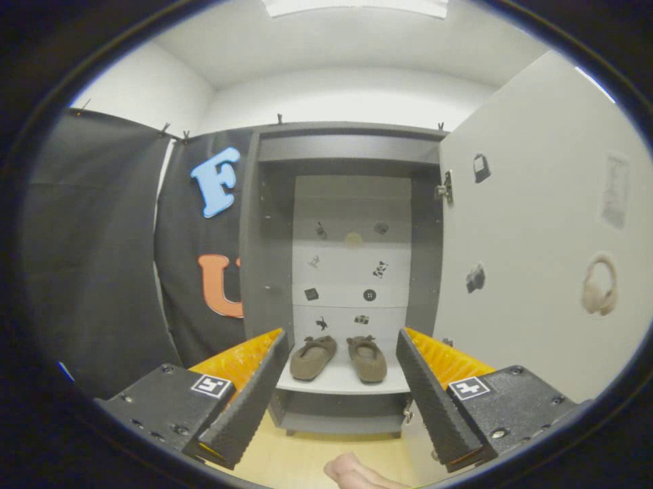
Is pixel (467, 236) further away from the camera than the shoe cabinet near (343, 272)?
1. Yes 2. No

2.

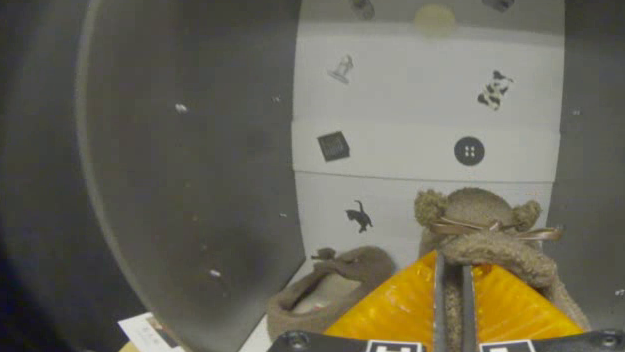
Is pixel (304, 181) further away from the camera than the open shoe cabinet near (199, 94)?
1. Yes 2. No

1.

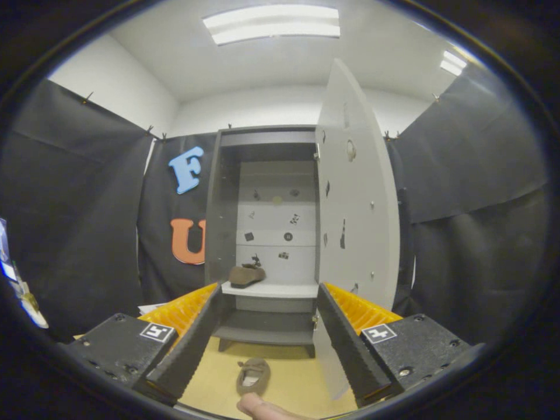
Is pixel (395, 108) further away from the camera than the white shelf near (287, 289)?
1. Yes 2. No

1.

